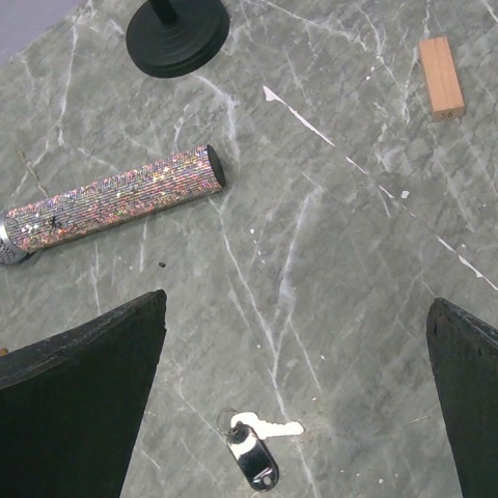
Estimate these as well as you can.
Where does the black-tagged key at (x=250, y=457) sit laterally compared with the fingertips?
Should be 3.8 cm to the left.
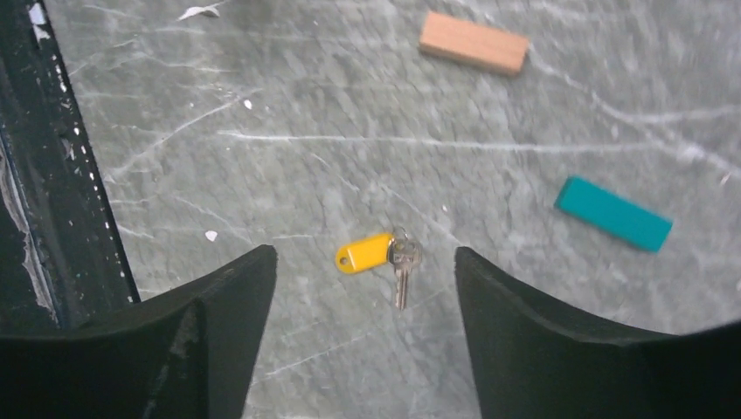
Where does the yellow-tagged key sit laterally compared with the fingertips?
Should be 0.9 cm to the right.
